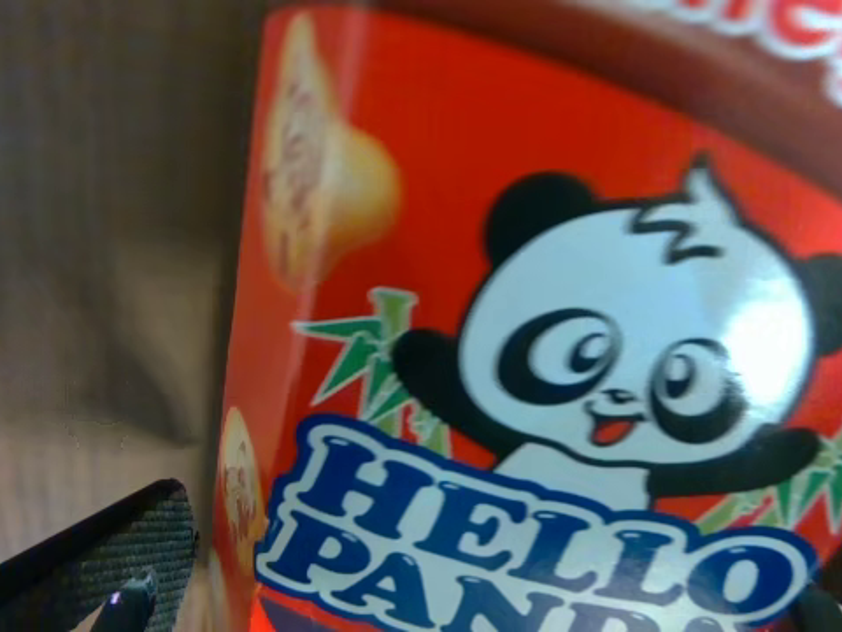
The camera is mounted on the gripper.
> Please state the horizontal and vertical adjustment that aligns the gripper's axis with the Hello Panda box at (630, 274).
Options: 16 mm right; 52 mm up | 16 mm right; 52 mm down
16 mm right; 52 mm up
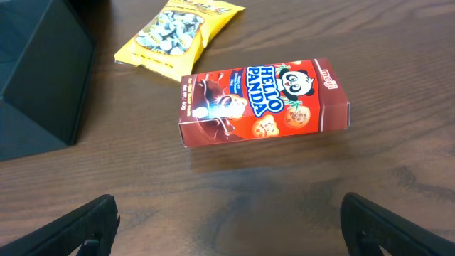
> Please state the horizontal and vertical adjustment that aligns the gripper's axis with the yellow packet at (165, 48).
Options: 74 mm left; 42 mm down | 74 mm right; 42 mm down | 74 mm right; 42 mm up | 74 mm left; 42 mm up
74 mm left; 42 mm up
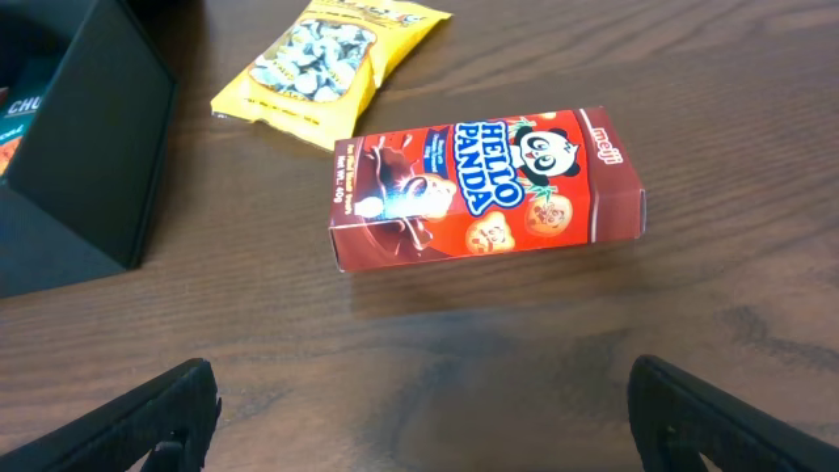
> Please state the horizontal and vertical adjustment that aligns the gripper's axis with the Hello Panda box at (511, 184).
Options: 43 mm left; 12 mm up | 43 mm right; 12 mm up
43 mm right; 12 mm up
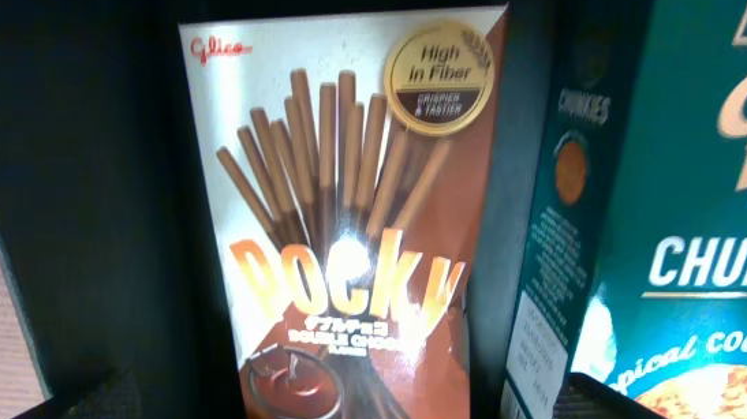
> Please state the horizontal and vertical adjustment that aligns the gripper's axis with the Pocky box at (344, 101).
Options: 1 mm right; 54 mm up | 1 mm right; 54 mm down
1 mm right; 54 mm up
